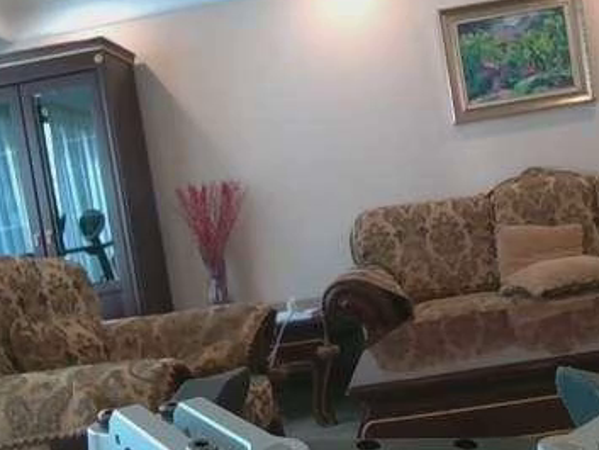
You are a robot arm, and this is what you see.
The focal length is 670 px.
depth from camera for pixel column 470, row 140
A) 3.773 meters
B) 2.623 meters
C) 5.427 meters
A
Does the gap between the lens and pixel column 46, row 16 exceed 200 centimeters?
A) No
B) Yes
B
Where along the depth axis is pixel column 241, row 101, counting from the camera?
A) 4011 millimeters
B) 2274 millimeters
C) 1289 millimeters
A
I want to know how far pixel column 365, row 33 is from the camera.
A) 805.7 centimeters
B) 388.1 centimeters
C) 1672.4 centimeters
B
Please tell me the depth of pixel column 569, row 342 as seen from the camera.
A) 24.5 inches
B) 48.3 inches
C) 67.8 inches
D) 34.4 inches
C
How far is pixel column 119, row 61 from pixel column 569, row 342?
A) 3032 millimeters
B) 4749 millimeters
A
